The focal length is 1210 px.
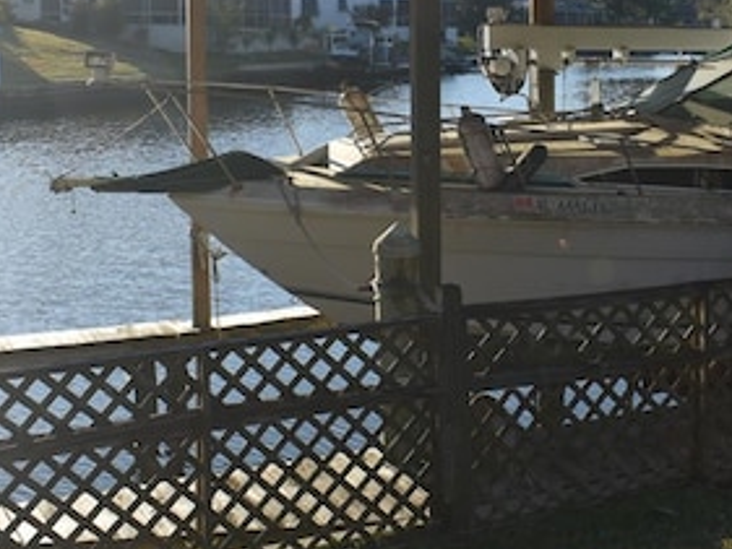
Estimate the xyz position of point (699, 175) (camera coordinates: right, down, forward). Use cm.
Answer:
(253, -75, 903)

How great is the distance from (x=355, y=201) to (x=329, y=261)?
0.56 meters

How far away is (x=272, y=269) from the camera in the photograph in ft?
30.4

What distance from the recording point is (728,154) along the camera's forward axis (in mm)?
9168

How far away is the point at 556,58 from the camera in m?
11.1

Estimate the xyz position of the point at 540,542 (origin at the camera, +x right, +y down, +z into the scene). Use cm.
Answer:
(80, 121, 558)

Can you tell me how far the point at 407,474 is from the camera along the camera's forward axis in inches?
225

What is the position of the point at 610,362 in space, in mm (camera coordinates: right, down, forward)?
(1200, 434, 5927)

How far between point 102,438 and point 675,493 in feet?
9.35

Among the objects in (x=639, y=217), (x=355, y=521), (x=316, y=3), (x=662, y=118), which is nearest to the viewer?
(x=355, y=521)

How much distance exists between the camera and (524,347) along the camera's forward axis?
18.8 feet

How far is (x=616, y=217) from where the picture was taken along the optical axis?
327 inches

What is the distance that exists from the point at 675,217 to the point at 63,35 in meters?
46.9

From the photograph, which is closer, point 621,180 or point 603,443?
point 603,443

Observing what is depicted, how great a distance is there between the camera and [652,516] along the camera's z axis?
581 centimetres

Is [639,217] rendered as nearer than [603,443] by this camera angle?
No

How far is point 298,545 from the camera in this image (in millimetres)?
5525

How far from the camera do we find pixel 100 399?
10824 millimetres

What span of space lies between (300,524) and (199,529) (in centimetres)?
48

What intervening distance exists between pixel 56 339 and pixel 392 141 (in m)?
3.29

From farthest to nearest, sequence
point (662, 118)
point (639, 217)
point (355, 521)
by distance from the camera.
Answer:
point (662, 118), point (639, 217), point (355, 521)

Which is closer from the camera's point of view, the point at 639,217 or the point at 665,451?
the point at 665,451

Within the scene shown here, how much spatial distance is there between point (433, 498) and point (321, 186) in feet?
12.5
